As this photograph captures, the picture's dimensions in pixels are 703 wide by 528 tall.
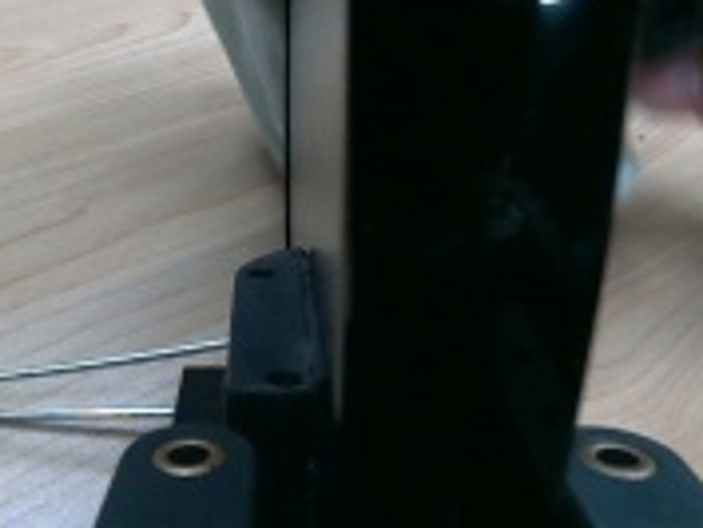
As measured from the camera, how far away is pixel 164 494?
69mm

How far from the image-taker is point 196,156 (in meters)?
0.281

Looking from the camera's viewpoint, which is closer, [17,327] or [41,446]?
[41,446]

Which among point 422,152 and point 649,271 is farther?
point 649,271

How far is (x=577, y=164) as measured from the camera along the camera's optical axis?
0.057m

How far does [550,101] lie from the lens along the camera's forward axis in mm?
55

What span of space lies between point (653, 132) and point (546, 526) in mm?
336

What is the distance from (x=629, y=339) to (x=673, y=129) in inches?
6.17

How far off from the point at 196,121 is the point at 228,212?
0.054m

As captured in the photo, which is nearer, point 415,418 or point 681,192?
point 415,418

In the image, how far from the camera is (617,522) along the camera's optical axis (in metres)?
0.069

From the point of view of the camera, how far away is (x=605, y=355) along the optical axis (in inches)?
9.90

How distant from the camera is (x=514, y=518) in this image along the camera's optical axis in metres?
0.067

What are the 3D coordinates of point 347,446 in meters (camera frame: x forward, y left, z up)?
(0.063, 0.000, -0.013)

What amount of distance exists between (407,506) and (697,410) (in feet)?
0.651

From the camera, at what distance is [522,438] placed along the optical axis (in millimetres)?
64

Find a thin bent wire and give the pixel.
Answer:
(105,414)

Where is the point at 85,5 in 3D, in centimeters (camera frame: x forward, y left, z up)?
(34.9, 11.1, 10.7)
